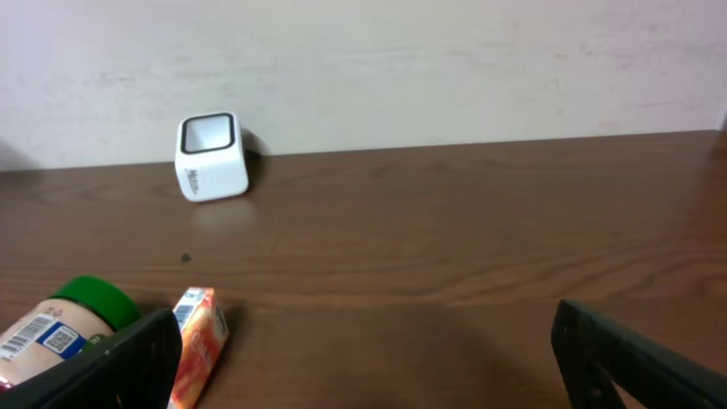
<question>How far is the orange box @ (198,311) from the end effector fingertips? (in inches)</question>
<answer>7.9 in.</answer>
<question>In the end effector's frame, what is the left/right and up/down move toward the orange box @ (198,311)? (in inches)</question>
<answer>Left 4.5 in and down 4.1 in.</answer>
